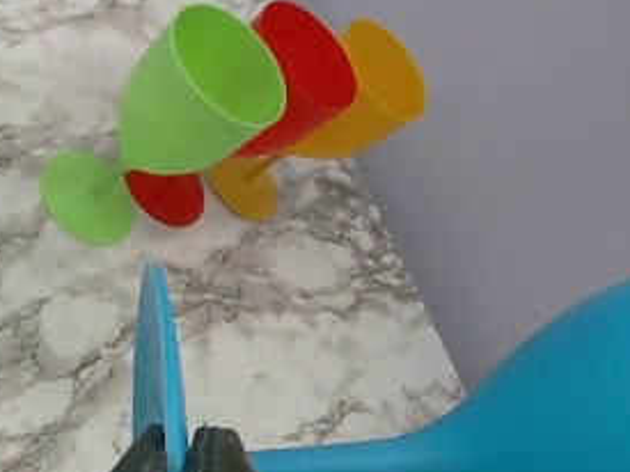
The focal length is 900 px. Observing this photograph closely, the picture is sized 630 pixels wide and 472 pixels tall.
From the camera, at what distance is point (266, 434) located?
65.0 cm

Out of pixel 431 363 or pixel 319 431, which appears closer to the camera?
pixel 319 431

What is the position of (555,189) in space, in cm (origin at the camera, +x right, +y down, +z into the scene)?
(21.1, -3.9, 82.6)

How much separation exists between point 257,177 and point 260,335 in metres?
0.149

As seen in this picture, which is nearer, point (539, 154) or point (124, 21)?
point (124, 21)

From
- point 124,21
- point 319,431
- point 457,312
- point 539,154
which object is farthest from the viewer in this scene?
point 457,312

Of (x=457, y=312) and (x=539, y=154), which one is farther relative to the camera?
(x=457, y=312)

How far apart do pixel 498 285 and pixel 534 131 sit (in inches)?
5.70

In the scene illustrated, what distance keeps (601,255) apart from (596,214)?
3.6cm

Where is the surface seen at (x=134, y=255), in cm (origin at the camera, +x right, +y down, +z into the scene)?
(-13.0, 1.4, 63.7)

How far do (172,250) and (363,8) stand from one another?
1.230 ft

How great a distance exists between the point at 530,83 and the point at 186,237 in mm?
346

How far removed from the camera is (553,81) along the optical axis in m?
0.815

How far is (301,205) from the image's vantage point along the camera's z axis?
0.805 meters

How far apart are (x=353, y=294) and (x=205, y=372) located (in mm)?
204

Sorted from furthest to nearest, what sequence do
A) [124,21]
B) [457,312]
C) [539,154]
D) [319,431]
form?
[457,312] → [539,154] → [124,21] → [319,431]

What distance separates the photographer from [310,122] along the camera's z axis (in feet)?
1.982

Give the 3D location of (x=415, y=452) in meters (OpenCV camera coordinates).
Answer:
(0.019, 0.041, 0.167)

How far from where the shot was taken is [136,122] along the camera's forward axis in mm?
543

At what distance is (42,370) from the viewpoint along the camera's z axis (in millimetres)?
540

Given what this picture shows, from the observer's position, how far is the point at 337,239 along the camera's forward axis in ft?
2.684

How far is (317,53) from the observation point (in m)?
0.624

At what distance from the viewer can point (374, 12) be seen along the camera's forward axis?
0.913 meters
